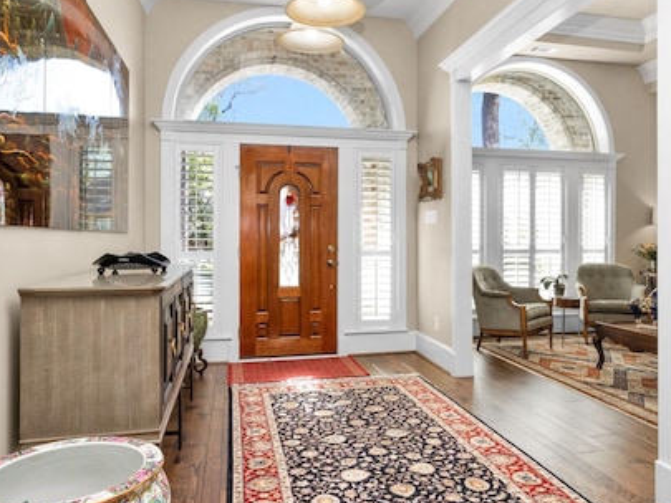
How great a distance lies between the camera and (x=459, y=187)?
4.75m

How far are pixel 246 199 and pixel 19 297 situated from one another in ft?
11.0

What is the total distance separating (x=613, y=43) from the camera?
633 cm

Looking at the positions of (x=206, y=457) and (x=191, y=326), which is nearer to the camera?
(x=206, y=457)

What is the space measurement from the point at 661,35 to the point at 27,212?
277cm

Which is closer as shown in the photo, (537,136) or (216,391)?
(216,391)

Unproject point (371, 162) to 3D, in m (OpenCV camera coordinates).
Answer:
(0.39, -0.91, 5.68)

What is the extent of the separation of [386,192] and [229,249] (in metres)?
1.68

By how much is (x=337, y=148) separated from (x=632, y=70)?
452 centimetres

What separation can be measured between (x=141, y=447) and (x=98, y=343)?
2.07 feet

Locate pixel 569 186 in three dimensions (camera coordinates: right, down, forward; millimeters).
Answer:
(3103, -867, 7100)

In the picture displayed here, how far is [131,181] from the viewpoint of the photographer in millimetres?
4565

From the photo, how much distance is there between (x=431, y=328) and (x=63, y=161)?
11.9 ft

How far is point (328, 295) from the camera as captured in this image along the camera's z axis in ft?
18.6

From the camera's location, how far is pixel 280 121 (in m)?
6.10

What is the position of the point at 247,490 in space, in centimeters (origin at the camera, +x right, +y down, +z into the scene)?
(-40, 111, 260)

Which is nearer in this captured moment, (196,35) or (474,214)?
(196,35)

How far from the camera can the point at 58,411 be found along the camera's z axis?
2140 millimetres

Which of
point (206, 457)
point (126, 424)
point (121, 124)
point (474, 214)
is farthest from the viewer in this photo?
point (474, 214)

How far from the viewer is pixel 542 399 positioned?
3.96 m

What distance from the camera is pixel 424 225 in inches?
218

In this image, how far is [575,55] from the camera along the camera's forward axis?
6.83 m

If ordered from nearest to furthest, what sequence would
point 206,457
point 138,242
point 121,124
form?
1. point 206,457
2. point 121,124
3. point 138,242
